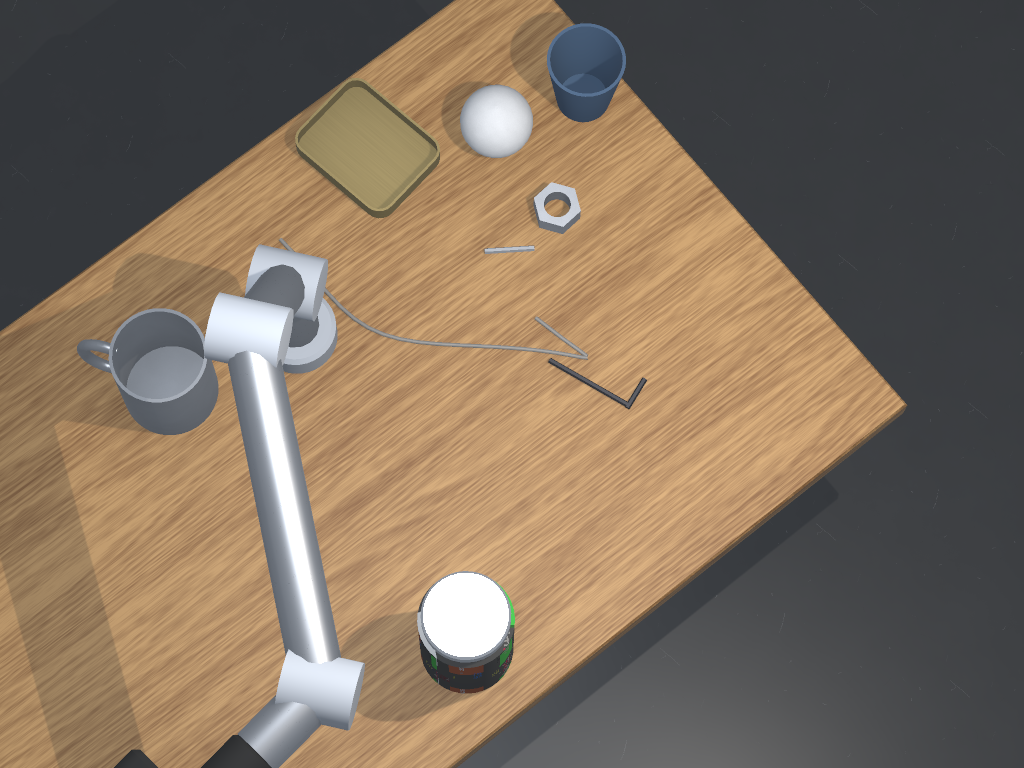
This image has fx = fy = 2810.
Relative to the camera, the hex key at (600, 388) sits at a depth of 2.52 m.
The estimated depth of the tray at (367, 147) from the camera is 2.59 m.
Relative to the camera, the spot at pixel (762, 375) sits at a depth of 2.53 m.
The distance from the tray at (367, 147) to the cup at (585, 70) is 0.21 m.
